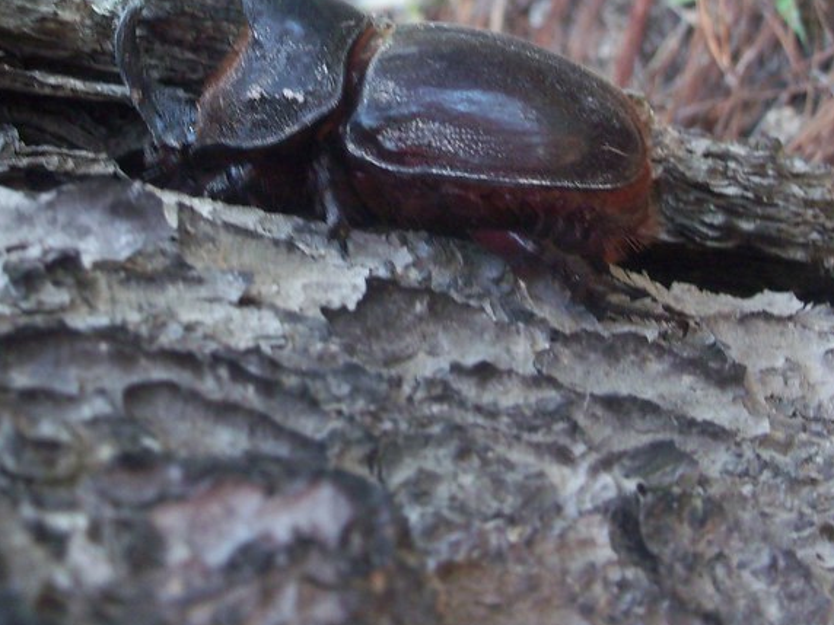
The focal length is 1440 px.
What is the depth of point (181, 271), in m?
0.095
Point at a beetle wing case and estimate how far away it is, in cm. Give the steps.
Pixel: (492, 114)
Edges: (360, 91), (645, 142)
Apparent size = √((645 − 360)² + (142 − 91)²) = 290 px
True size ≈ 2.2 cm
Depth = focal length × true size ÷ apparent size = 1440 × 2.2 ÷ 290 = 10.9 cm
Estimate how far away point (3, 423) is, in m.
0.085
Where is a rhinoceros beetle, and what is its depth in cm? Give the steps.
Pixel: (403, 128)
Edges: (124, 76), (649, 169)
Apparent size = √((649 − 124)² + (169 − 76)²) = 533 px
True size ≈ 4.1 cm
Depth = focal length × true size ÷ apparent size = 1440 × 4.1 ÷ 533 = 11.1 cm
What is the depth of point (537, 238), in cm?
10.6
